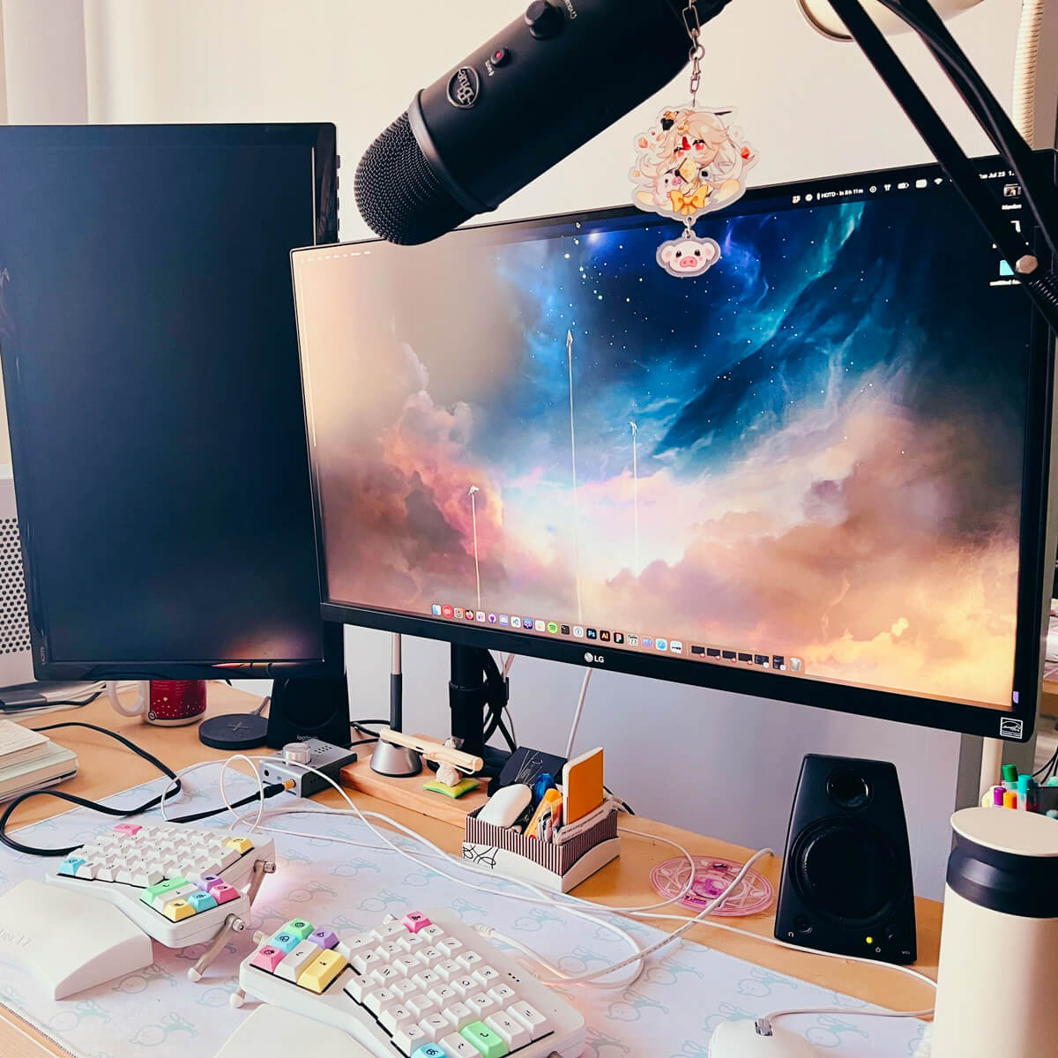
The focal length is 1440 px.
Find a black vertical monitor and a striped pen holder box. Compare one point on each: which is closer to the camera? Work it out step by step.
Black vertical monitor: at (160, 391), depth ≈ 130.9 cm
Striped pen holder box: at (543, 853), depth ≈ 109.7 cm
Comparison: 109.7 < 130.9
Closer: striped pen holder box
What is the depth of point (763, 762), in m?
1.43
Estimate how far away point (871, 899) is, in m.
1.01
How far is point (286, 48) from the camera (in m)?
1.95
